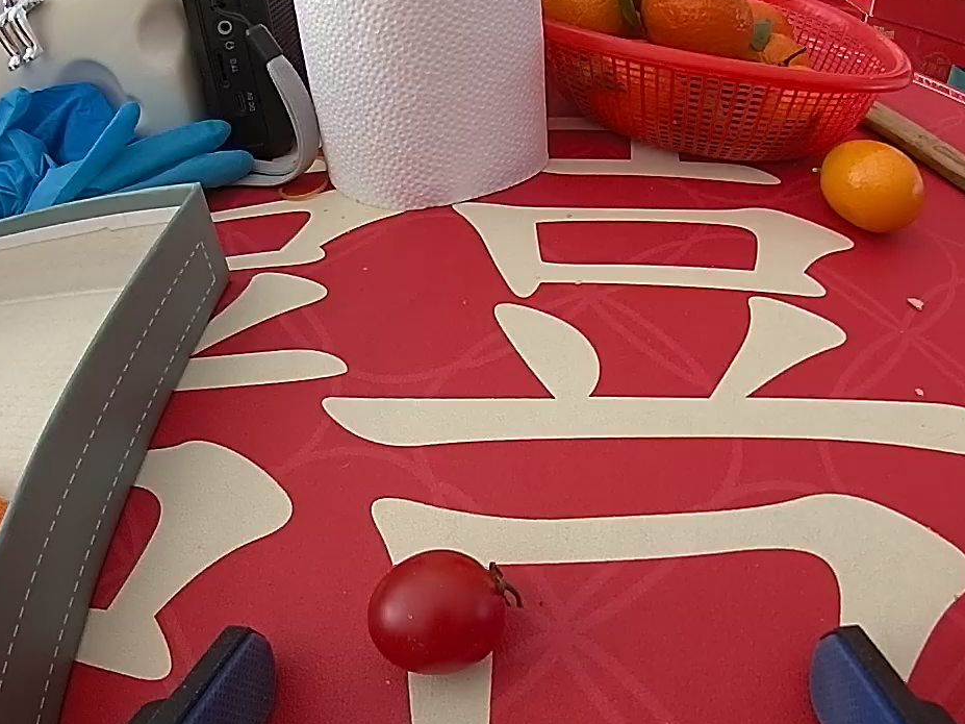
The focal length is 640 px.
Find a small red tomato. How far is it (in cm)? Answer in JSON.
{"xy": [438, 614], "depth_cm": 10.0}
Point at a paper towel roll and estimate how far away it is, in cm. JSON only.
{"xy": [423, 56], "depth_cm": 15.8}
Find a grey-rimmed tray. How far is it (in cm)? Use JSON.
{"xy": [69, 463], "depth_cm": 10.6}
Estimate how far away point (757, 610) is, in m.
0.12
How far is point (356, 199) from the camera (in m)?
0.20
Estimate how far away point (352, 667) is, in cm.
11.2
